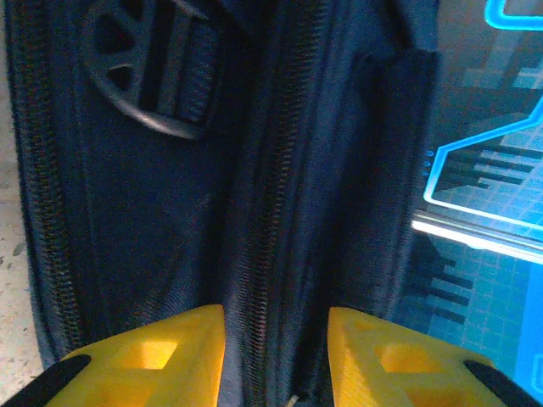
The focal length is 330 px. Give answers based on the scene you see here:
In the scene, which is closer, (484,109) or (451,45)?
(451,45)

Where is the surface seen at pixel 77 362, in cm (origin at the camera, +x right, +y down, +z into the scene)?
(-3.7, 3.0, 6.2)

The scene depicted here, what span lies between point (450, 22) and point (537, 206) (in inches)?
18.34

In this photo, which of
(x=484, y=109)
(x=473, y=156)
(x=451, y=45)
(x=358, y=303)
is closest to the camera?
(x=358, y=303)

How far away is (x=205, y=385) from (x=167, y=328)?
0.050 feet

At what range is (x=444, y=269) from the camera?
0.82m

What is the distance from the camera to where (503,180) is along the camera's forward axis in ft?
2.10

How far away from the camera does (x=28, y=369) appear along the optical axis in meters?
0.14

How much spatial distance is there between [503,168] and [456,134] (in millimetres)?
123

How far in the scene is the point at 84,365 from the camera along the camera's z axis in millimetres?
61

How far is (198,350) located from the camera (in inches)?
2.65

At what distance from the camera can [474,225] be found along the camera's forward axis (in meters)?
0.81

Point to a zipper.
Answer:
[271,213]

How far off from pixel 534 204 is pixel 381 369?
0.79 meters

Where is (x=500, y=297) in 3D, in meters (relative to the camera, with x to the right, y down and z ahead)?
(0.534, 0.220, 0.762)

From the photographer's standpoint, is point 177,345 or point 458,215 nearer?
point 177,345

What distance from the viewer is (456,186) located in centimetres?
71.9

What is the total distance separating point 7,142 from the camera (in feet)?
0.36
